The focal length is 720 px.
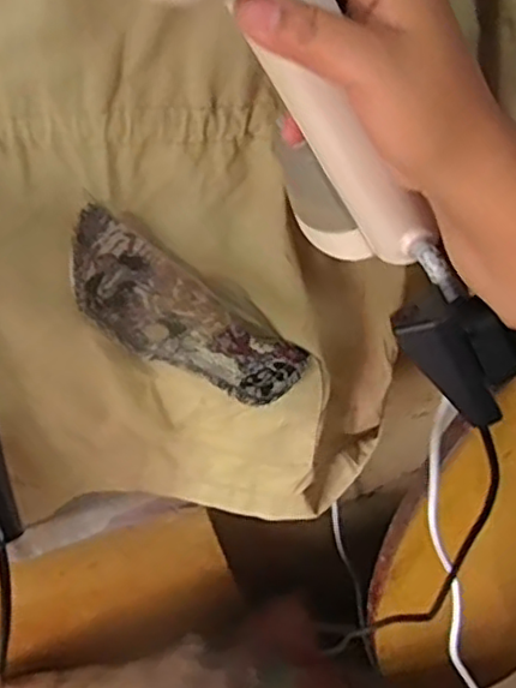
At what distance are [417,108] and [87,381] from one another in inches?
13.53

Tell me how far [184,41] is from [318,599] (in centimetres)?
88.0

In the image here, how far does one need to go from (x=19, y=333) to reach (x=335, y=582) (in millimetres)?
790

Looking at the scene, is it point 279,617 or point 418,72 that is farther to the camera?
point 279,617

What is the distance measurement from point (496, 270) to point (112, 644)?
0.716 m

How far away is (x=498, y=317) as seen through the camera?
33.2 cm

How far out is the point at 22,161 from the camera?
0.402 m

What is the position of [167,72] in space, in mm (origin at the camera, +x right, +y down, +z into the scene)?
(-49, -149, 386)

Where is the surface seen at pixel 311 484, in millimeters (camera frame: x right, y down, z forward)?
(47, 113, 622)

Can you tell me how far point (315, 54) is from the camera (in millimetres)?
254

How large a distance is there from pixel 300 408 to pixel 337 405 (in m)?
0.082

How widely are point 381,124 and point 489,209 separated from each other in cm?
6.1

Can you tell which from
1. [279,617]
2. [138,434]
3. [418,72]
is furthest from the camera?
[279,617]

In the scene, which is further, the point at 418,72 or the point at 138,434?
the point at 138,434

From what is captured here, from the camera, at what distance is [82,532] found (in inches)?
27.15

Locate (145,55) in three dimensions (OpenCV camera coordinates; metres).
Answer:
(-0.060, -0.155, 0.378)

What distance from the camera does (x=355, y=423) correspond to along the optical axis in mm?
645

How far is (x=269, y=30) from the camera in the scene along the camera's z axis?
255 mm

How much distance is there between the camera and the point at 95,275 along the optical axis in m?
0.466

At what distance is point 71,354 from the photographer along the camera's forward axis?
0.509 meters

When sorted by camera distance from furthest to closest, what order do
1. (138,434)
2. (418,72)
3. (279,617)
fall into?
1. (279,617)
2. (138,434)
3. (418,72)

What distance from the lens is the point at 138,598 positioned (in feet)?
2.752
